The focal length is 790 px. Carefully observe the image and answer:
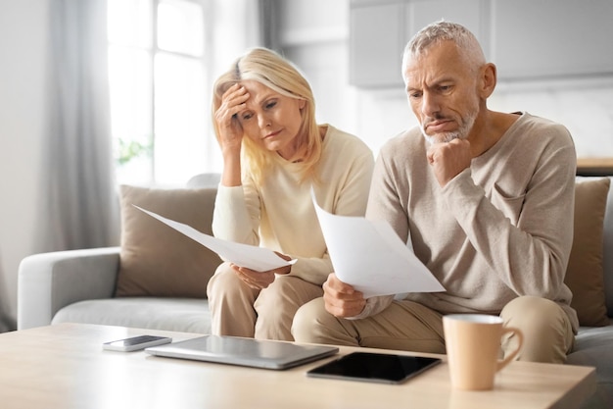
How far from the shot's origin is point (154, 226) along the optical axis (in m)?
2.84

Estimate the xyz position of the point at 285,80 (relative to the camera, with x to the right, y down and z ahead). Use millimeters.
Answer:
(-57, -334, 2143)

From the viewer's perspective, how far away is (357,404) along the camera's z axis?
3.37 feet

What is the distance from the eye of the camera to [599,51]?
4.31 m

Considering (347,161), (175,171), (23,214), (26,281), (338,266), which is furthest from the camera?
(175,171)

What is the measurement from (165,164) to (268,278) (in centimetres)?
287

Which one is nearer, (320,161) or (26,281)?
(320,161)

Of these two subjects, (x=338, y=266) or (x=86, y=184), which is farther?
(x=86, y=184)

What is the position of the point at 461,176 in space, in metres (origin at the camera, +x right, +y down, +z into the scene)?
(0.30, -0.06, 1.55)

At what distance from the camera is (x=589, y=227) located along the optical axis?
7.02 feet

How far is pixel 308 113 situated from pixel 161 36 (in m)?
2.70

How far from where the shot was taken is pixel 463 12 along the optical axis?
4625 mm

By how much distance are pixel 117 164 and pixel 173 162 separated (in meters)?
0.56

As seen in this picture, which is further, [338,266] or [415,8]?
[415,8]

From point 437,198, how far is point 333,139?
1.54ft

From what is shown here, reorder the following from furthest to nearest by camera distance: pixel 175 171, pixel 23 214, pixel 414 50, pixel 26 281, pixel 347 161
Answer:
pixel 175 171, pixel 23 214, pixel 26 281, pixel 347 161, pixel 414 50

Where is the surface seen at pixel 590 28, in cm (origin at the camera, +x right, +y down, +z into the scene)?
(155, -96, 433)

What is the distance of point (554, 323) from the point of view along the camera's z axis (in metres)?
1.51

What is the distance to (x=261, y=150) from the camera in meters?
2.20

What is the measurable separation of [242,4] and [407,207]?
11.8ft

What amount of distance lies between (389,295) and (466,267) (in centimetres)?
18

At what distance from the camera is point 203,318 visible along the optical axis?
2.37 m

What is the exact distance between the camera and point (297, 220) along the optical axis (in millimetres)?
2139
